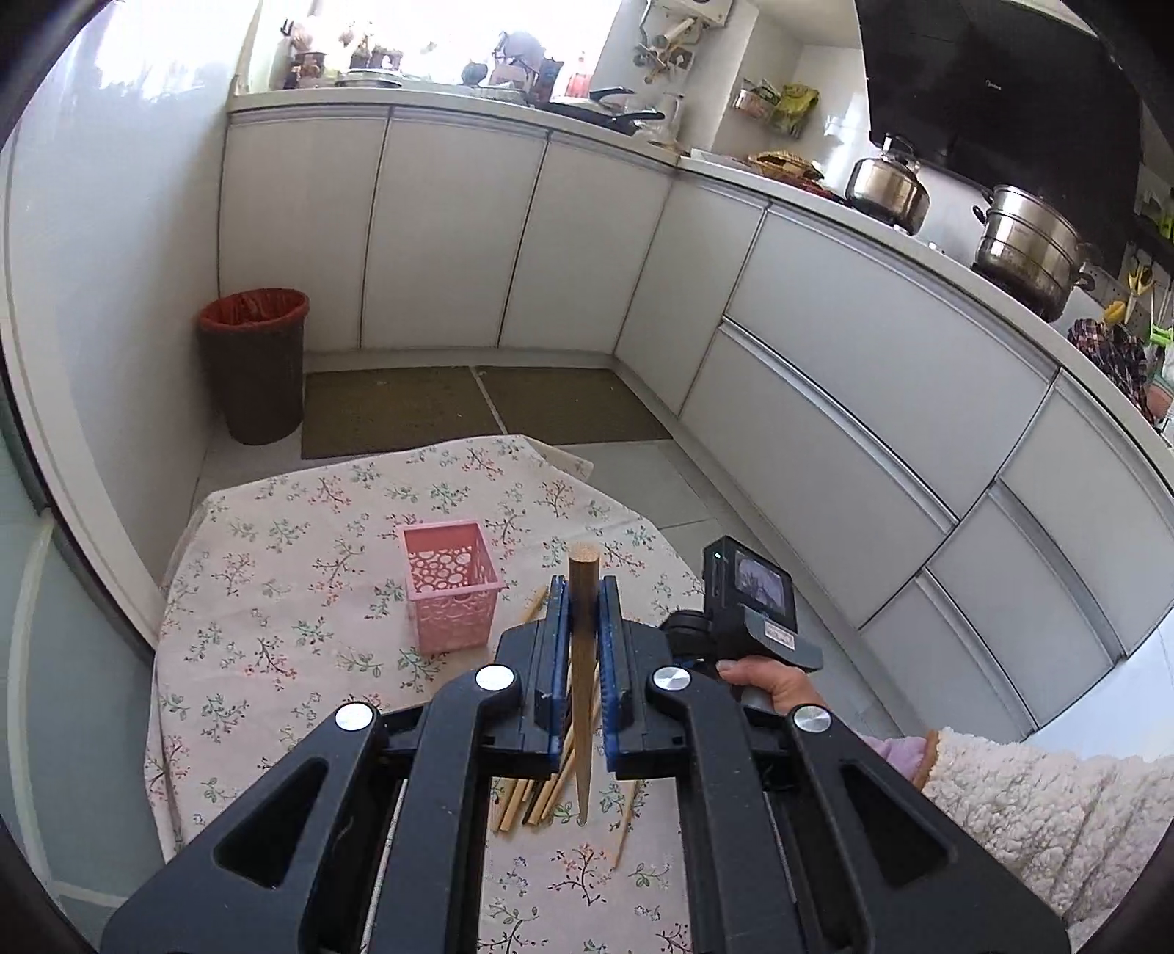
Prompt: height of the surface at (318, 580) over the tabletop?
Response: 0.0 cm

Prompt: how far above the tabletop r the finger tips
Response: 28.6 cm

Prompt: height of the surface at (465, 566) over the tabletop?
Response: 3.6 cm

